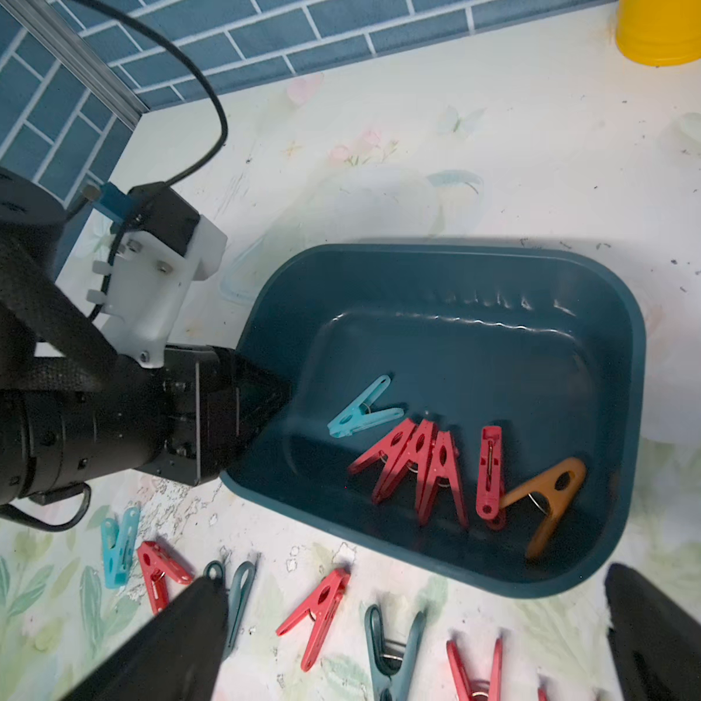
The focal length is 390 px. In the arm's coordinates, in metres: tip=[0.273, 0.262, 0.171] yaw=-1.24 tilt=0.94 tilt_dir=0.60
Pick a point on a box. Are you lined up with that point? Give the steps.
Box: at (476, 364)
Where the gripper would land, going straight down: (500, 570)
Offset right in the image ≈ -0.003 m
Offset up in the image ≈ 0.123 m
Image right, in the arm's axes = (cos(yaw), sin(yaw)) = (cos(-1.24), sin(-1.24)) = (0.325, -0.946)
Image up, in the arm's axes = (-sin(yaw), cos(yaw)) = (0.946, 0.325)
Move = offset right × image right + offset up × image up = -0.003 × (0.325, -0.946) + 0.123 × (0.946, 0.325) = (0.115, 0.043) m
Goal = tip + move = (0.273, 0.262) + (0.115, 0.043) = (0.388, 0.305) m
Length of the move = √(0.115² + 0.043²) = 0.123 m
Lined up (within 0.02 m)? 0.123 ≥ 0.02, so no
